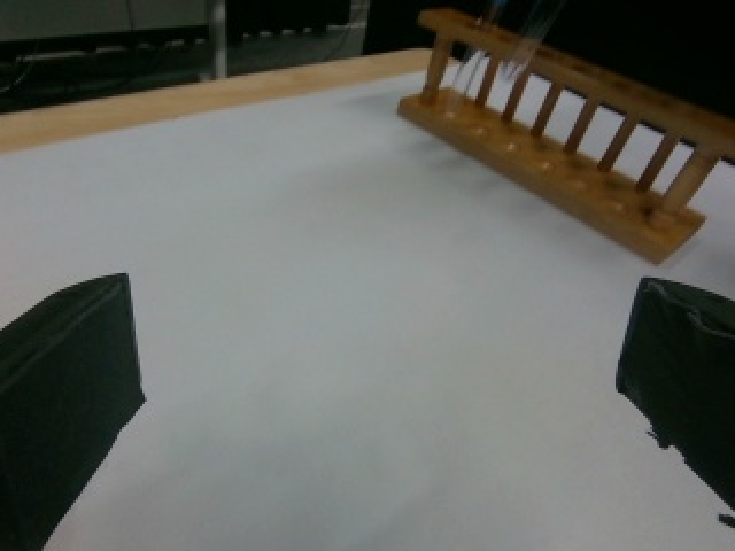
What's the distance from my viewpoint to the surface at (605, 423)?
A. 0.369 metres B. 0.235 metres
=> B.
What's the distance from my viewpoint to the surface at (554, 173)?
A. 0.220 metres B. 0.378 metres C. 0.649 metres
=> B.
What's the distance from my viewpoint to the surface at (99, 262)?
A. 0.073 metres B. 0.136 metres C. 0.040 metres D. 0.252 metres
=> D.
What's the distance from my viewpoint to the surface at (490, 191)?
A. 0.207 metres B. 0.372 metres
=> B.
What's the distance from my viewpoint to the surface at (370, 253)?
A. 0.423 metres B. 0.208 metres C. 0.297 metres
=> C.
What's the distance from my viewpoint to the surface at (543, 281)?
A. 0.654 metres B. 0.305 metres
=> B.
